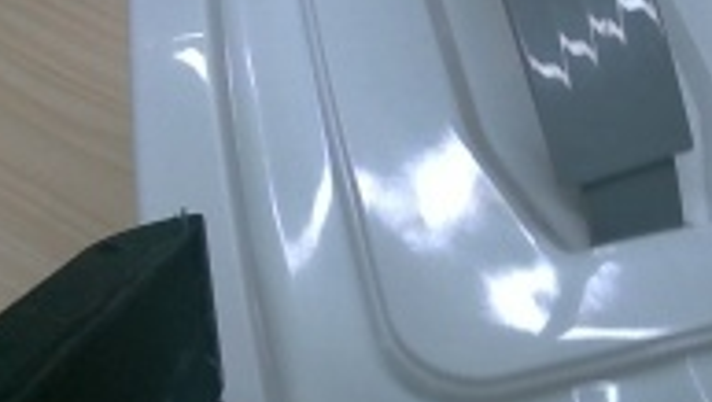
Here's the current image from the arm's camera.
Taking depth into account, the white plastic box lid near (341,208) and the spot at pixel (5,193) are 204 millimeters apart.
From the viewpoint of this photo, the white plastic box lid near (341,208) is 157 millimeters away.
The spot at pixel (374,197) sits 157 millimeters from the camera.
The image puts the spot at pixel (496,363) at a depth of 139 millimeters.
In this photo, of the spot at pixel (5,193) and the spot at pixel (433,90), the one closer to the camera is the spot at pixel (433,90).
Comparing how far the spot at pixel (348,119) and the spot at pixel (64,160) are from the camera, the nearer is the spot at pixel (348,119).
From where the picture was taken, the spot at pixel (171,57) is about 174 millimeters away.
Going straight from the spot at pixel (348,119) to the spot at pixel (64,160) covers 191 millimeters.
